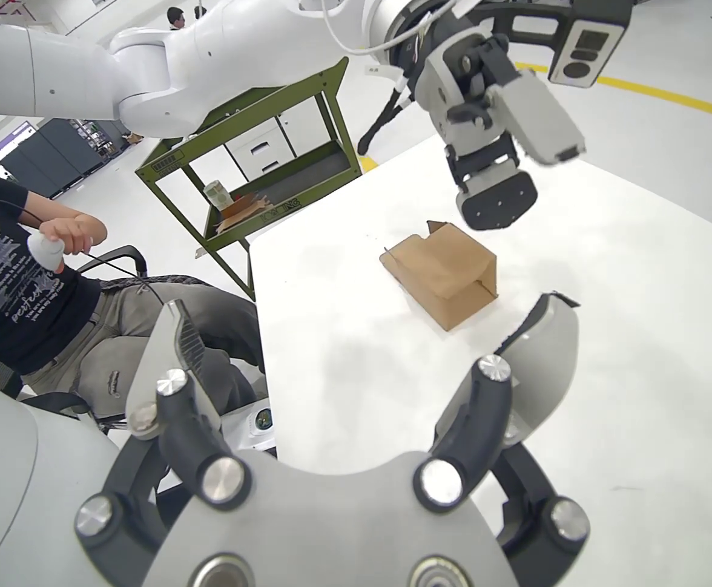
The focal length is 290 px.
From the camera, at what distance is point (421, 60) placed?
184 mm

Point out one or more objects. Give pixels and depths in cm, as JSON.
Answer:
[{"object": "table", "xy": [622, 336], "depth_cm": 29.8}, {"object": "carton", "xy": [446, 271], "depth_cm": 33.7}]

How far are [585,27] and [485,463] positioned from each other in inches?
10.20

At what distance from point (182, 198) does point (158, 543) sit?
10.013ft

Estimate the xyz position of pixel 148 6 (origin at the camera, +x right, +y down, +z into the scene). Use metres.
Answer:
(-3.151, -4.381, 3.722)

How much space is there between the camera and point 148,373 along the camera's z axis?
88mm

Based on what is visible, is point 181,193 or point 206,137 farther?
point 181,193

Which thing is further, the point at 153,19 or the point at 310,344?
the point at 153,19

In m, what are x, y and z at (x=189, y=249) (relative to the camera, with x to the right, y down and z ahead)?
(-1.169, -0.309, 1.935)

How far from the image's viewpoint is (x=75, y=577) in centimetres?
22.3

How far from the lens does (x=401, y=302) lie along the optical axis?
0.43m

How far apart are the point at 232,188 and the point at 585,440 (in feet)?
8.23

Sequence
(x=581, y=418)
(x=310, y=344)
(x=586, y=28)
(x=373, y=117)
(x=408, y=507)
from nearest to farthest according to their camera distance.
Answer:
1. (x=408, y=507)
2. (x=586, y=28)
3. (x=581, y=418)
4. (x=310, y=344)
5. (x=373, y=117)

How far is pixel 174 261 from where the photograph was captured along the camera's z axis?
190.8 centimetres

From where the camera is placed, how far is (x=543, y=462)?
10.47 inches

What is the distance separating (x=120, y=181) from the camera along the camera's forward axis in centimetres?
349.6

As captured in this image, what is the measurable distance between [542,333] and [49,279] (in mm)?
874

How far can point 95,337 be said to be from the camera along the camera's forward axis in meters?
0.64
